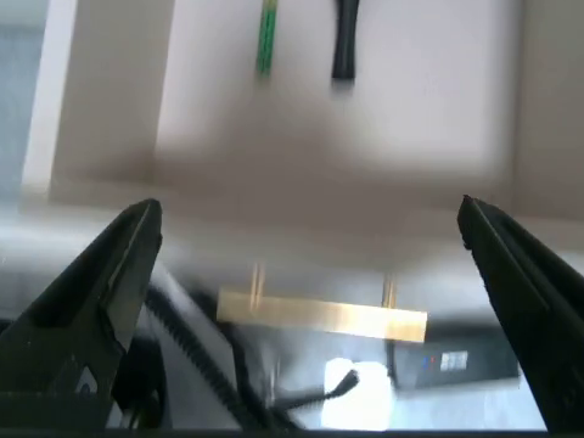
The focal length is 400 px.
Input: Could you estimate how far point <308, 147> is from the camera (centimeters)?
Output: About 38.2 centimeters.
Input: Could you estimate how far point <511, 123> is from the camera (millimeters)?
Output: About 372 millimeters.
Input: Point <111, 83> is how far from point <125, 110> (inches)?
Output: About 1.1 inches.
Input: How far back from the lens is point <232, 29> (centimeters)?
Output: About 38.7 centimeters.
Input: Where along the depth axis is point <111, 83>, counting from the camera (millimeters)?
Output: About 293 millimeters.
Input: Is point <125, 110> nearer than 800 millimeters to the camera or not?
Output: Yes.
